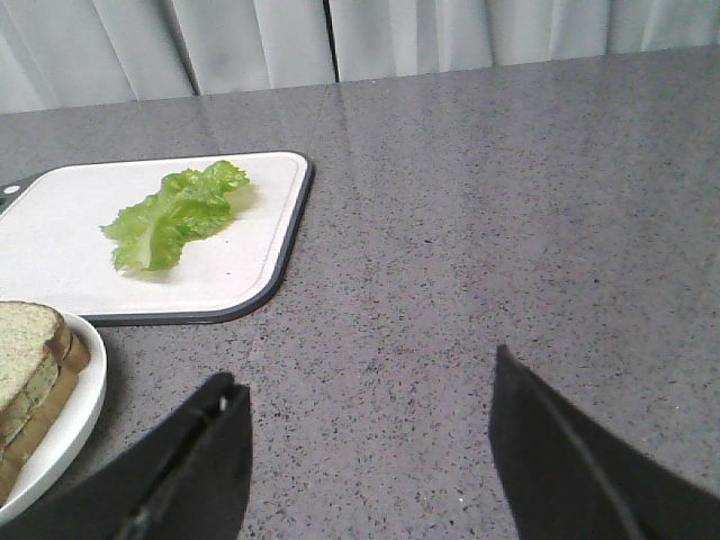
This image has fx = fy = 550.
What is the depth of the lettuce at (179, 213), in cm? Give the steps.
Real span: about 13.7 cm
Endpoints: (114, 263), (237, 169)
Span in pixels = sqrt((237 - 114)^2 + (263 - 169)^2) = 155 px
Distance = focal length * real span / span in pixels = 550 * 13.7 / 155 = 48.6 cm
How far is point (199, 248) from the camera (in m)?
0.462
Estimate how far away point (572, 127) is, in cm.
55.2
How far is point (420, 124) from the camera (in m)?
0.604
